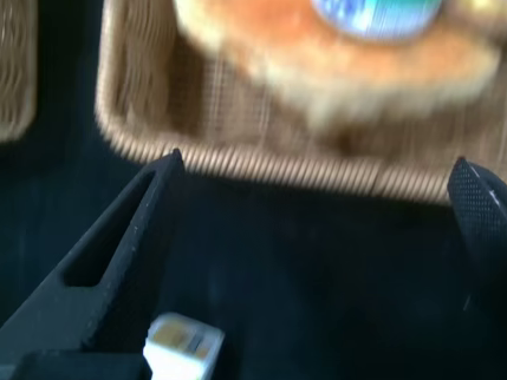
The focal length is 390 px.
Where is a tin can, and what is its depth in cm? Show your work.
Location: (378, 4)
Edge pixels: (314, 5), (439, 5)
Size in pixels = 439 - 314 = 125 px
Real size ≈ 5.5 cm
Distance from the camera = focal length * real size / size in pixels = 390 * 5.5 / 125 = 17.2 cm
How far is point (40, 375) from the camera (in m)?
0.061
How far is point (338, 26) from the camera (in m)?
0.175
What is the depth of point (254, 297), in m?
0.250
